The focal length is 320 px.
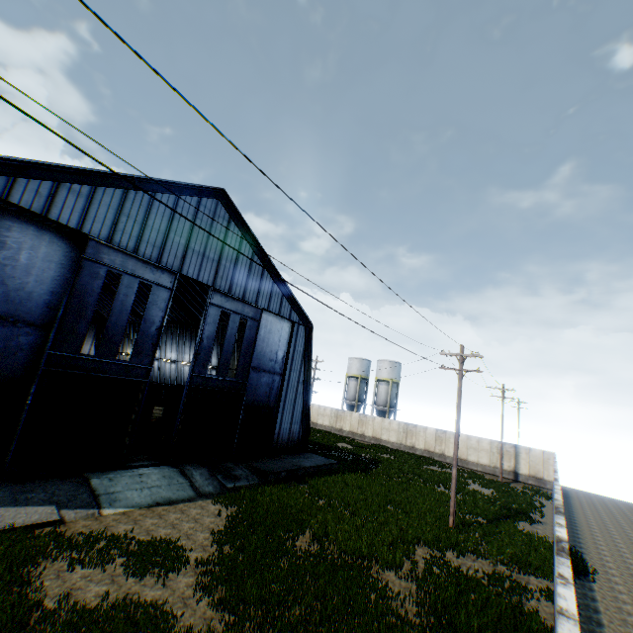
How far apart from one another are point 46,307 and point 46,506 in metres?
8.04

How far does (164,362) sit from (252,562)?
121 feet

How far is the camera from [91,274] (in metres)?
14.8

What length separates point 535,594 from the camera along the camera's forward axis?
11805 mm

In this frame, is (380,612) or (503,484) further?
(503,484)

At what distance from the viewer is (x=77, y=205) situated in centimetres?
1452

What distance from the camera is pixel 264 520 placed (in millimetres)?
13484

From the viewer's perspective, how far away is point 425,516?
56.4ft

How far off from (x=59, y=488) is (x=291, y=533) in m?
9.55

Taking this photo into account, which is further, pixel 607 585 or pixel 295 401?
pixel 295 401

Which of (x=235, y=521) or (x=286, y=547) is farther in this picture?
(x=235, y=521)

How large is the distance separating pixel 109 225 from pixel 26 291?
4559 mm

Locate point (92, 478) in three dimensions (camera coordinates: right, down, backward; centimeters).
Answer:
(-990, 715, -1398)

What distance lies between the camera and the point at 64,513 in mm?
11695

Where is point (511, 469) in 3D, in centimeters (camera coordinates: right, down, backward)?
(2139, 1673, -3466)

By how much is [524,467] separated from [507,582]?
26917mm

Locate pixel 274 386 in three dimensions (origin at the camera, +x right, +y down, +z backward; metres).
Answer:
(-3.29, 5.45, -24.75)

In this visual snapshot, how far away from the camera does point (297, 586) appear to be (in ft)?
32.7

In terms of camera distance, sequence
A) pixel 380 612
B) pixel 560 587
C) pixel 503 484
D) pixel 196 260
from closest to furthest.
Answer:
pixel 560 587, pixel 380 612, pixel 196 260, pixel 503 484

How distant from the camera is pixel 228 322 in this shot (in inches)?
830

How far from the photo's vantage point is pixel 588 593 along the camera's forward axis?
1255 centimetres

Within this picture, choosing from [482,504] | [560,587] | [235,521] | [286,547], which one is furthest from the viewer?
[482,504]

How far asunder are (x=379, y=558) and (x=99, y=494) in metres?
11.7
